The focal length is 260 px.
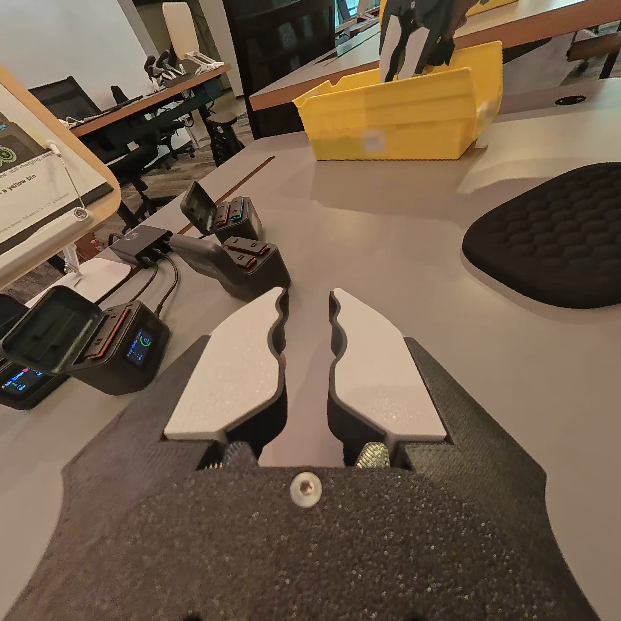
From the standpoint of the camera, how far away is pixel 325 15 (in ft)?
3.066

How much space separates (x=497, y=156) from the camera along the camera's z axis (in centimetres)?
34.7

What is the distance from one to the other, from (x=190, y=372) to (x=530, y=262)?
0.805 ft

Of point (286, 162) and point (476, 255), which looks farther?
point (286, 162)

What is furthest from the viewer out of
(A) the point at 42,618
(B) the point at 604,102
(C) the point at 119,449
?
(B) the point at 604,102

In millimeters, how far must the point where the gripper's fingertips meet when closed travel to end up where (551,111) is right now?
522

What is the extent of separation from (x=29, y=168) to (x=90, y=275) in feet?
0.595

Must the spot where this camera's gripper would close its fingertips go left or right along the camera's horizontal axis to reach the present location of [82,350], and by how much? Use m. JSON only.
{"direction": "left", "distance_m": 0.198}

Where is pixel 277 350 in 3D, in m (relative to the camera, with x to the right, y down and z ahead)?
(-0.013, 0.016, 0.104)

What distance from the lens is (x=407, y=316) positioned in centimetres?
22.1

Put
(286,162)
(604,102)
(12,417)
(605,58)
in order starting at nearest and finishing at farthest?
(12,417) < (604,102) < (286,162) < (605,58)

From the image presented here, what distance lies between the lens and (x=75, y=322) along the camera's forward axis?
24.7 centimetres

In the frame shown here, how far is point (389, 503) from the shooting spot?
0.048 m

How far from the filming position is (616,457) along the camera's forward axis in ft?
0.430

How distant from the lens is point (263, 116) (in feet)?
3.373

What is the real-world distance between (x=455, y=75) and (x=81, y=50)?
5.135m

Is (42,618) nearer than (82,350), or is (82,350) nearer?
(42,618)

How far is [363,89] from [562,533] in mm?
484

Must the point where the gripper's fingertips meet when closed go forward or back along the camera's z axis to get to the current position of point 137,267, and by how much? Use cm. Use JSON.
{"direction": "forward", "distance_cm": 27.7}

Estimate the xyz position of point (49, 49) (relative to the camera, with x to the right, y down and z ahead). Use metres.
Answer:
(-3.023, -3.020, 3.016)

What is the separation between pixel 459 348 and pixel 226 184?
570 mm

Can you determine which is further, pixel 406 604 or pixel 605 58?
pixel 605 58

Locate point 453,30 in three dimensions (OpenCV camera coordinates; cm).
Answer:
(17.5, -34.3, 32.0)

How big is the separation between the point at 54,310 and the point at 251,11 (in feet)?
3.653

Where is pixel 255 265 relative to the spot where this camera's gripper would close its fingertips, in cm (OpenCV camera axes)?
(-5.1, -3.3, 10.0)

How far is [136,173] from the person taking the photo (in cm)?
208.0

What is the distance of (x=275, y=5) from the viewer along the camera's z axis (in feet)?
2.818
